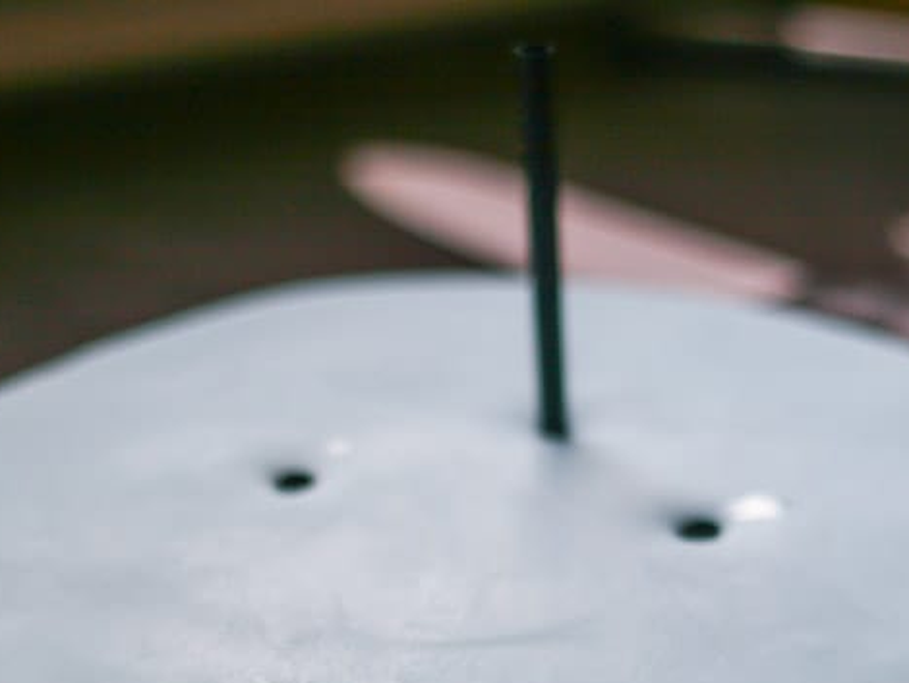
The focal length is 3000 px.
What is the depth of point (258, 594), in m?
0.534
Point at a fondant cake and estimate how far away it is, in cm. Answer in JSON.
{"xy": [494, 672], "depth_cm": 51.2}
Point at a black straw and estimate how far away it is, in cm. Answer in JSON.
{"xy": [542, 235], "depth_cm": 57.3}
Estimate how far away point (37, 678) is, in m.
0.519
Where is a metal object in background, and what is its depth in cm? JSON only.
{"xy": [724, 266], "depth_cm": 81.5}
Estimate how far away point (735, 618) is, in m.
0.524
